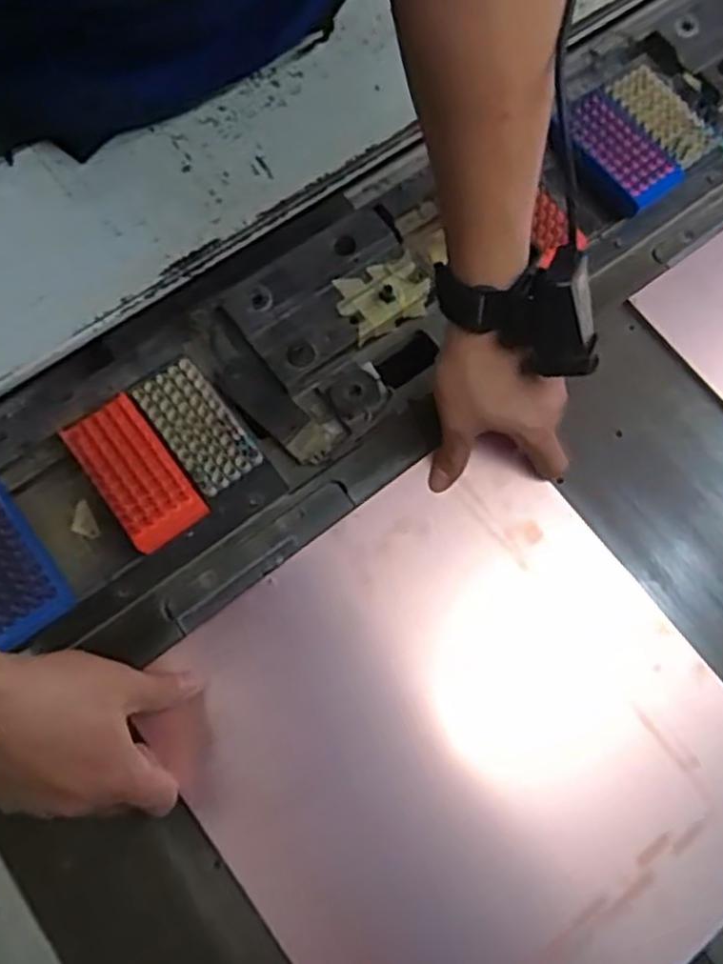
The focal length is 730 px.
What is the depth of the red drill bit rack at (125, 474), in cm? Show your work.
Endpoints: (93, 411), (178, 536)
Actual size ≈ 10.8 cm
Size in the image = √((178 − 93)² + (536 − 411)²) = 151 px
Depth = focal length × actual size ÷ size in the image = 730 × 10.8 ÷ 151 = 52.2 cm
